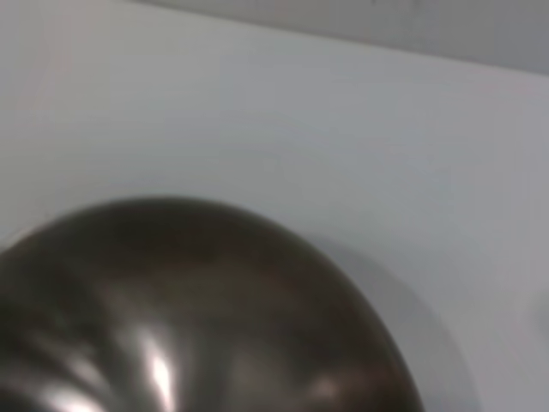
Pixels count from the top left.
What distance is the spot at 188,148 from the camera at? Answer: 0.366 m.
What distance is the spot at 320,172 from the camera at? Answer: 0.355 m.
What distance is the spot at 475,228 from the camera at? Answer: 0.334 m.
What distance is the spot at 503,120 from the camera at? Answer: 0.375 m.
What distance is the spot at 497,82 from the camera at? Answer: 0.392 m.
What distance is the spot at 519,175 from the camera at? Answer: 0.352 m.
